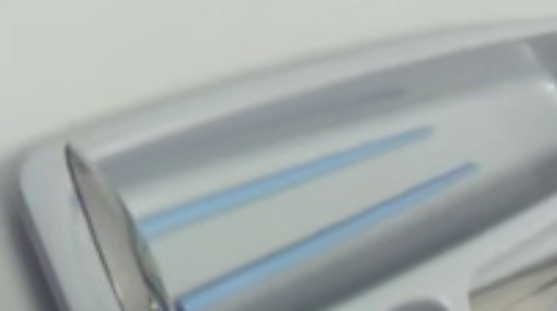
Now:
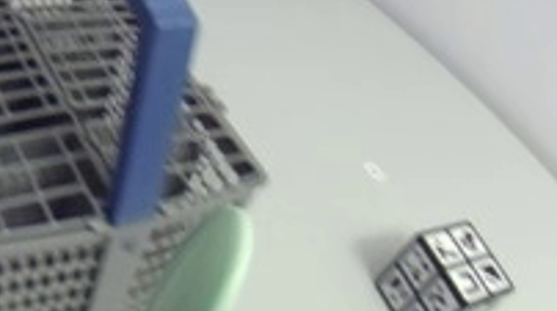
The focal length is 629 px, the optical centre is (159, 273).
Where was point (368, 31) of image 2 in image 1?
out of view
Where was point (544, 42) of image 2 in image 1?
out of view
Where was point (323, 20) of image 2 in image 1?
out of view
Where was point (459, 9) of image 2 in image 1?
out of view
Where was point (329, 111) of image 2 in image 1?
out of view
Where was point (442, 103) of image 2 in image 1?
out of view
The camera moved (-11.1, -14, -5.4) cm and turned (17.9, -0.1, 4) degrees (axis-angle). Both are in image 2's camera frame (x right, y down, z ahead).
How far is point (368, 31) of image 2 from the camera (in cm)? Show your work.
Same point in image 1: out of view, so can't triangulate
Estimated depth ~ 66.5 cm
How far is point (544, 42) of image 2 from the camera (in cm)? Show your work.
Same point in image 1: out of view, so can't triangulate
Estimated depth ~ 56.7 cm
